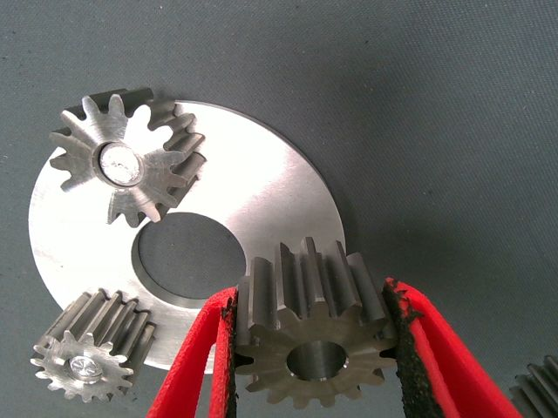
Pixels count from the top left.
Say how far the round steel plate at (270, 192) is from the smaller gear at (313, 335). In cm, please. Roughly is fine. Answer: 7 centimeters
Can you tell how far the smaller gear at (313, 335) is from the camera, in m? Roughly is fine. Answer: 0.08 meters
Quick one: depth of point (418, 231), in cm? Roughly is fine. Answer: 15 centimeters
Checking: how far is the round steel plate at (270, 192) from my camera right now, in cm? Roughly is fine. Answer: 14 centimeters
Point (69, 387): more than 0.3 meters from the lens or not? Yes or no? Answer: No
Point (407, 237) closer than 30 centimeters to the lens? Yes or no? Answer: Yes
